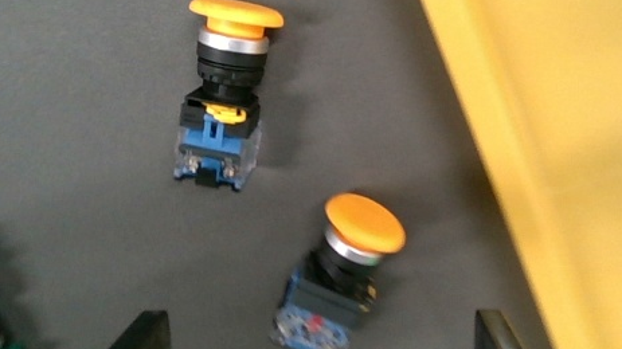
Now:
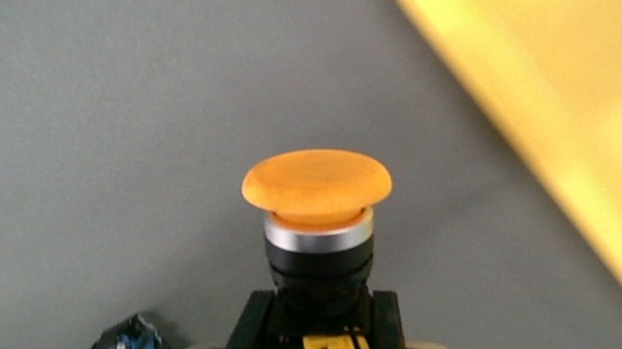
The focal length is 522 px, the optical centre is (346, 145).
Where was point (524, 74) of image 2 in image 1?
[485, 56]
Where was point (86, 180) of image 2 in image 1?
out of view
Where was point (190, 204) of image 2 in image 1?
[77, 104]
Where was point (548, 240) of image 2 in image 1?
[464, 258]
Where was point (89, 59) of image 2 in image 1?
out of view
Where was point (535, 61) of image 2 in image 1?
[499, 45]
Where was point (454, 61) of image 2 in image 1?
[419, 0]
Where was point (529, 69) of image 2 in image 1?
[492, 52]
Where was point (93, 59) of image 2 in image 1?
out of view
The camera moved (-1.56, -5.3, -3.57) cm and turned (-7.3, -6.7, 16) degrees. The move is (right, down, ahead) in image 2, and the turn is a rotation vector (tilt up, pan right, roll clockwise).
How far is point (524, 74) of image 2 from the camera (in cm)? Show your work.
Match in image 1: (485, 56)
Lens distortion: small
Corrected for the turn = (485, 56) rotated by (7.3, 6.7, -16) degrees = (516, -65)
Disparity in y = -65 - 74 = -139 px
Pixels from centre = -65 - 145 = -210 px
Depth = (focal length * move down - pixels from centre * move ahead) / disparity = (522 * (-5.3) - (-210) * (-3.57)) / (-139) = (-2766.6 - 749.7) / (-139) = -3516.3 / (-139) = 25.3 cm
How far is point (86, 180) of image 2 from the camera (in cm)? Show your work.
Match in image 1: out of view, so can't triangulate
Depth ≈ 29.0 cm
